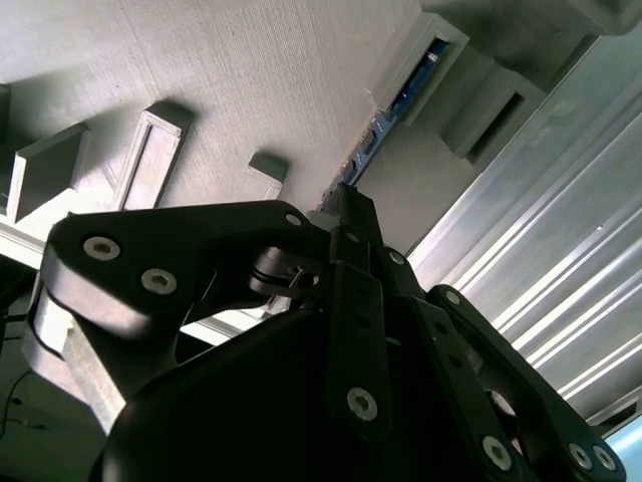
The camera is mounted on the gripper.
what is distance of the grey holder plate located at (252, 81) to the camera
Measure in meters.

About 0.162 meters.

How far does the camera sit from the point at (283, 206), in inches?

The depth is 4.8 inches.

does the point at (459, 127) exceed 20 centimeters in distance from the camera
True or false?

false

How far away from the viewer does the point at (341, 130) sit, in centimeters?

The depth is 17.2 centimeters.

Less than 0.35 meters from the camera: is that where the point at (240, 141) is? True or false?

true

